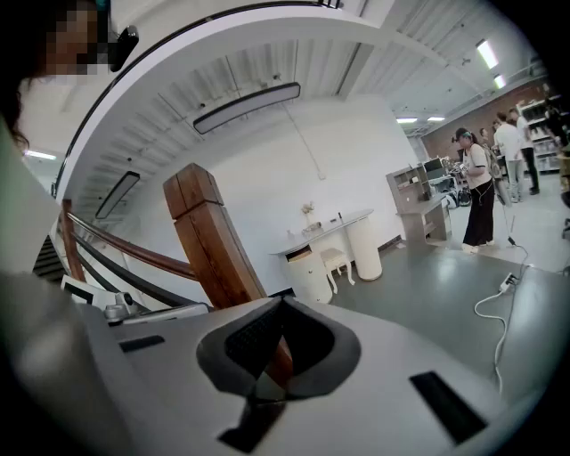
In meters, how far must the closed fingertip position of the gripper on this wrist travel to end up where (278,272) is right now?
1.733

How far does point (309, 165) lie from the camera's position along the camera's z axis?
5.449 feet

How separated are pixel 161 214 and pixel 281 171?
1.979m

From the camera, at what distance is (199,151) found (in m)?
1.653

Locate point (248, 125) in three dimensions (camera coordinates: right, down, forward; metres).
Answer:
(-0.492, -1.539, 1.625)

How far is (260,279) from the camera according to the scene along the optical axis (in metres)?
1.768

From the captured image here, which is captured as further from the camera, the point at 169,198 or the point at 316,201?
the point at 316,201

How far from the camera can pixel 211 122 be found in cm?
106.1

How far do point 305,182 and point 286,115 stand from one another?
108.5 cm

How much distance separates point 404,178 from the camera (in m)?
1.541

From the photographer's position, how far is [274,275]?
176.5 cm

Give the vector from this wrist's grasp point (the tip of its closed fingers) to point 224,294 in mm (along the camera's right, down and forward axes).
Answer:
(-186, 157, 298)

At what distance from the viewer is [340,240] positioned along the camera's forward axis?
172.1 cm

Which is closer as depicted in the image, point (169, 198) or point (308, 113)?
point (169, 198)

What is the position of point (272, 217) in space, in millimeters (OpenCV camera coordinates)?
(-128, -173, 1713)

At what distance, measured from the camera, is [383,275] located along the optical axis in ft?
4.162

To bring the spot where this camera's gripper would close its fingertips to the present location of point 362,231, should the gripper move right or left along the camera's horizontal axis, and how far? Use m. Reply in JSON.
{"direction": "right", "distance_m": 0.814}

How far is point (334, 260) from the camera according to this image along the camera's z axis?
1353mm

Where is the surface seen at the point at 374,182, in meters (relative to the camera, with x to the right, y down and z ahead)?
(1.321, -0.710, 1.663)

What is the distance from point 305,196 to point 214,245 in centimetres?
147.7

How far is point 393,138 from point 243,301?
291.5 centimetres

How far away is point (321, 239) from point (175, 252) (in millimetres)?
2152

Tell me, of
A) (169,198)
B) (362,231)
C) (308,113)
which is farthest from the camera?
(308,113)

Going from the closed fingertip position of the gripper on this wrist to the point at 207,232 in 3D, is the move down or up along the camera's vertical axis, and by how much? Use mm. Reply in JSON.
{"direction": "up", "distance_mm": 48}

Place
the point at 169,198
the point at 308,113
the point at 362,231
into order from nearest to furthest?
1. the point at 169,198
2. the point at 362,231
3. the point at 308,113

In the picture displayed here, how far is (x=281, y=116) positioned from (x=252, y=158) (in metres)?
0.798
